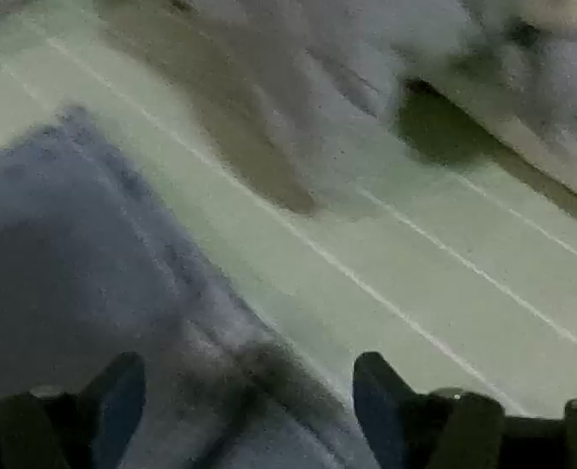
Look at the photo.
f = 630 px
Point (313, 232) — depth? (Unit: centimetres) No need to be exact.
roughly 26 centimetres
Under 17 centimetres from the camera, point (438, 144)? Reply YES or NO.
NO
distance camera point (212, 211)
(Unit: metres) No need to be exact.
roughly 0.28 metres
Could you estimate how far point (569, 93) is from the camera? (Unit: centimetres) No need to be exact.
roughly 21 centimetres
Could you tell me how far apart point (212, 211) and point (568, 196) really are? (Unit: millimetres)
roughly 160 millimetres
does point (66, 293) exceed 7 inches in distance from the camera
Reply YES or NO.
YES
